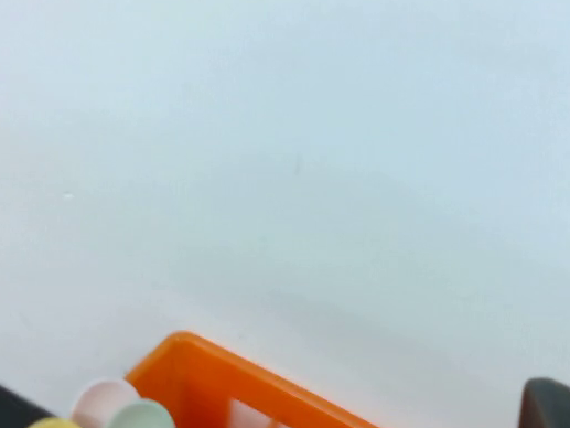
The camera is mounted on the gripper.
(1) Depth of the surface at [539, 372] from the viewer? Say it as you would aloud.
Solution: twenty-eight centimetres
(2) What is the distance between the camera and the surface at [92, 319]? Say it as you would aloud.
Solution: forty-three centimetres
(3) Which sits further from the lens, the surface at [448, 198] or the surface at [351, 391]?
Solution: the surface at [351, 391]
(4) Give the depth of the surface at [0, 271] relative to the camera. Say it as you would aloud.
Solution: forty-five centimetres
